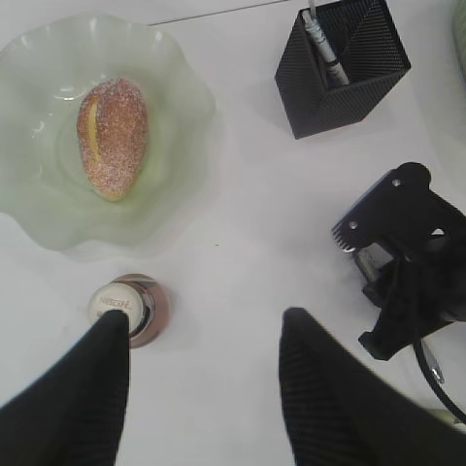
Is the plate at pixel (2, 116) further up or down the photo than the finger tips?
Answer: Up
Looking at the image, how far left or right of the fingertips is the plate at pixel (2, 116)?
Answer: 0.182 meters to the left
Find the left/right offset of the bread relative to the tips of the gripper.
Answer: 0.074 meters to the left
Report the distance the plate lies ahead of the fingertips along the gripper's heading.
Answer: 0.344 meters
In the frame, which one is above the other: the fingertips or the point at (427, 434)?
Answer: The fingertips
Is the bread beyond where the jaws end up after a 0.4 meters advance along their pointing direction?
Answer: No
